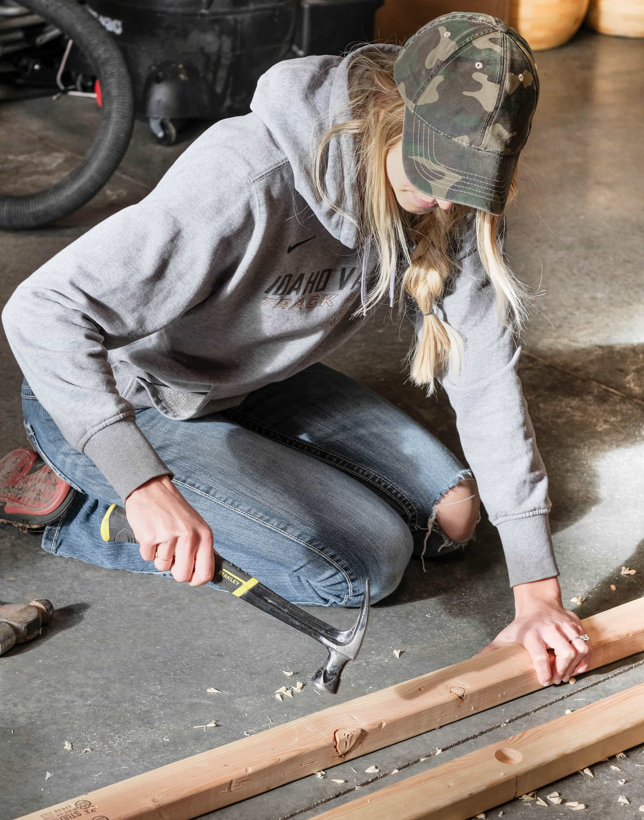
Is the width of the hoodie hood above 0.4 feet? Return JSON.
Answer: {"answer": true}
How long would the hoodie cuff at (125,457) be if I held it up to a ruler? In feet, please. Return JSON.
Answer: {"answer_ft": 0.3}
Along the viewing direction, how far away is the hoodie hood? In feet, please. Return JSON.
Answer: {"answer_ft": 5.2}
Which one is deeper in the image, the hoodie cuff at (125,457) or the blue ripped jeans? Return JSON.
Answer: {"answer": "blue ripped jeans"}
